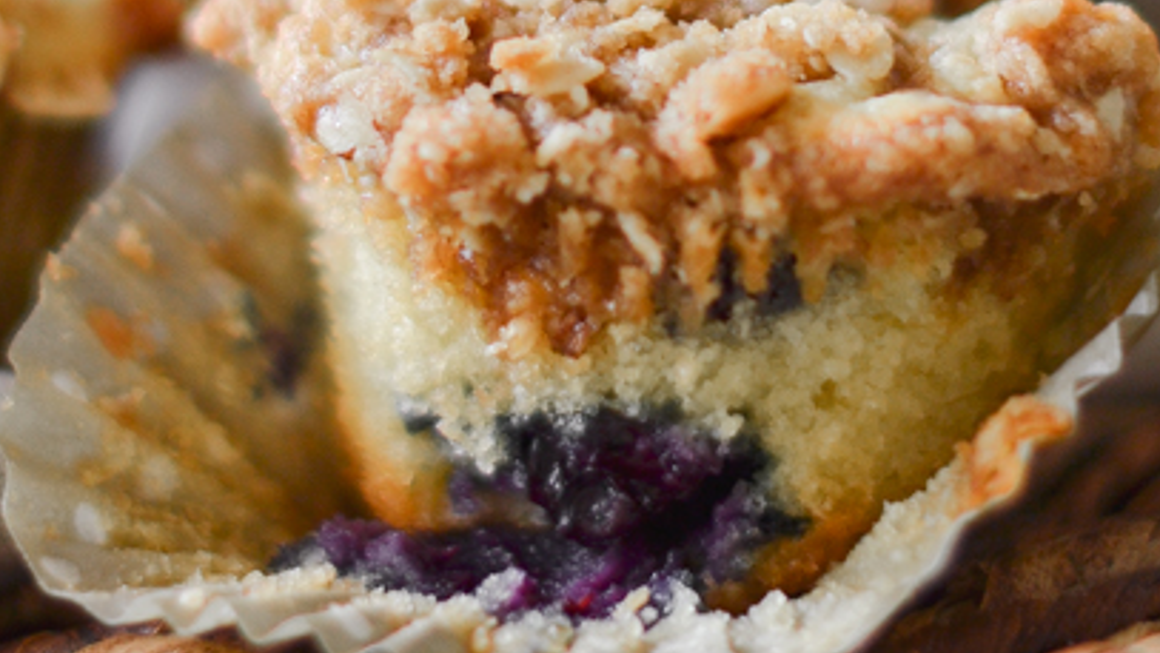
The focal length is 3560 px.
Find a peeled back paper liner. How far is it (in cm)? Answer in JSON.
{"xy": [249, 454], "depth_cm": 27.7}
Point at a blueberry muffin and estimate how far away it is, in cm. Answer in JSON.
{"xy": [682, 215], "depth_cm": 25.7}
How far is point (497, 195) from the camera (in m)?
0.257
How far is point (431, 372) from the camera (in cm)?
26.6
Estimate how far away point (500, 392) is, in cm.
26.4
